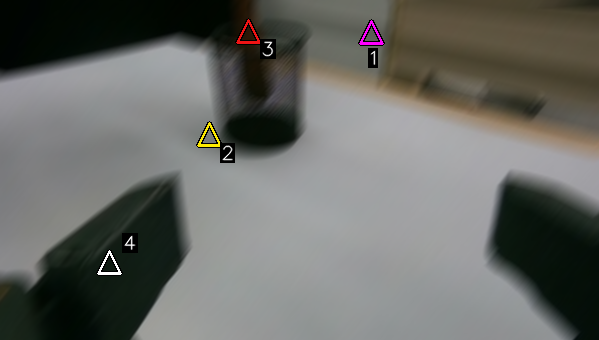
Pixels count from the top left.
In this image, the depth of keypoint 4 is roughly 6.2 centimetres.
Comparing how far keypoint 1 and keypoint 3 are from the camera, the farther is keypoint 1.
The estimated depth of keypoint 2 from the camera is 35.3 centimetres.
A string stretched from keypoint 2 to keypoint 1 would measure 129.0 centimetres.
